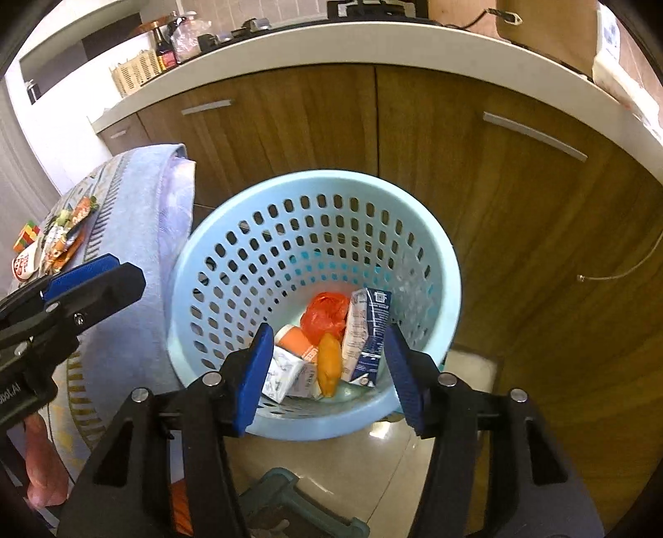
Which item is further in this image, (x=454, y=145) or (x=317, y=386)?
(x=317, y=386)

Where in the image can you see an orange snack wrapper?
(66, 235)

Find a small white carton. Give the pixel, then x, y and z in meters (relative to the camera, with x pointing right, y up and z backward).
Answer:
(286, 372), at (-0.046, -0.106, -0.245)

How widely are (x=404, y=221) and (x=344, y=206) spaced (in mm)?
81

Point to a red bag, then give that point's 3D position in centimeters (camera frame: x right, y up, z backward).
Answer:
(325, 309), at (-0.8, -6.3, -39.3)

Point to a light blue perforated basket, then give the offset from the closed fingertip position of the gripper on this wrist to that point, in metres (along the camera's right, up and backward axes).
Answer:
(314, 177), offset (-0.021, 0.142, -0.150)

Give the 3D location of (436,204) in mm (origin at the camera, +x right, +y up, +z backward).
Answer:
(155, 96, -346)

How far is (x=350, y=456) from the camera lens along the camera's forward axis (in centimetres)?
63.4

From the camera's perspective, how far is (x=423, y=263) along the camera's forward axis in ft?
0.766

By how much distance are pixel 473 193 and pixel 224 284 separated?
0.349 metres

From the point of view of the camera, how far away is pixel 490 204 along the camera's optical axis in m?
0.297

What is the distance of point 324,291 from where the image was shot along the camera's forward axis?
435 mm

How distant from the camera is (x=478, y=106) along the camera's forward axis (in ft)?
0.659

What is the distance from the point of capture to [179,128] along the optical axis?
417 millimetres

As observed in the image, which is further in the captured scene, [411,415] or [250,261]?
[250,261]

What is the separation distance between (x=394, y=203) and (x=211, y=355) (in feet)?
0.787

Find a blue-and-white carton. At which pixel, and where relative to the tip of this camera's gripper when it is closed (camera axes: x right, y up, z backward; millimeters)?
(371, 330), offset (52, -43, -192)

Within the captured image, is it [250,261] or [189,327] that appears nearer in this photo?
[189,327]

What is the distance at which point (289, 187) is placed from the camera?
0.943ft

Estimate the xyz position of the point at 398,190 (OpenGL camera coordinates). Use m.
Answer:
(0.068, 0.080, -0.246)

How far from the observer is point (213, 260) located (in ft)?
0.910

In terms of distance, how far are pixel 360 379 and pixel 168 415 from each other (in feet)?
0.894
